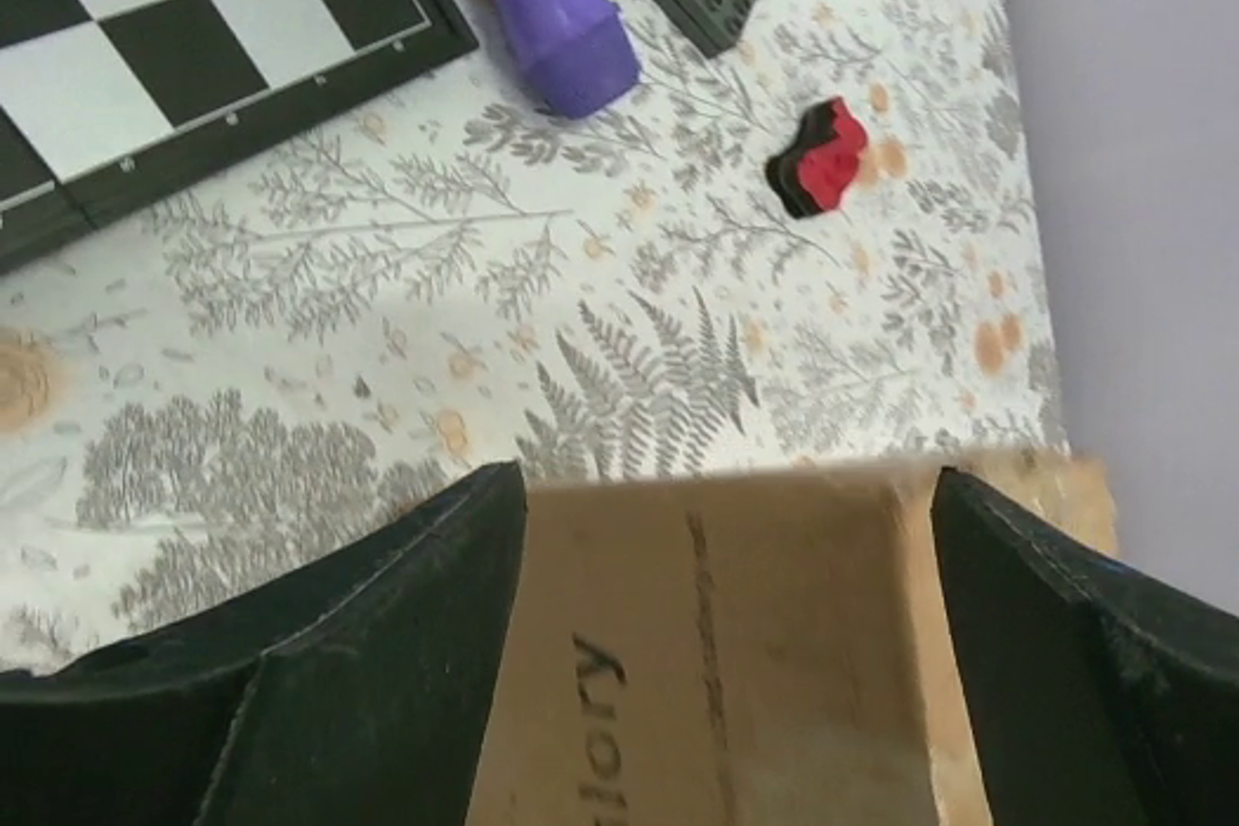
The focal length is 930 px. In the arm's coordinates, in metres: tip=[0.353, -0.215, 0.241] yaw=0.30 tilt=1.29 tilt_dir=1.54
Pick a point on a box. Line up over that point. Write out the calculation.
Box: at (725, 749)
Where the gripper would land: (224, 552)
Offset right in the image ≈ 0.066 m
Offset up in the image ≈ -0.050 m
Image right, in the arm's axes = (cos(yaw), sin(yaw)) = (cos(0.30), sin(0.30)) = (0.955, 0.296)
Image up, in the arm's axes = (-sin(yaw), cos(yaw)) = (-0.296, 0.955)
Move = offset right * image right + offset up * image up = 0.066 * (0.955, 0.296) + (-0.050) * (-0.296, 0.955) = (0.078, -0.028) m
New position = tip + move = (0.353, -0.215) + (0.078, -0.028) = (0.431, -0.243) m
Length of the move = sqrt(0.078^2 + (-0.028)^2) = 0.083 m
Already lined up (within 0.02 m)? 0.083 >= 0.02, so no
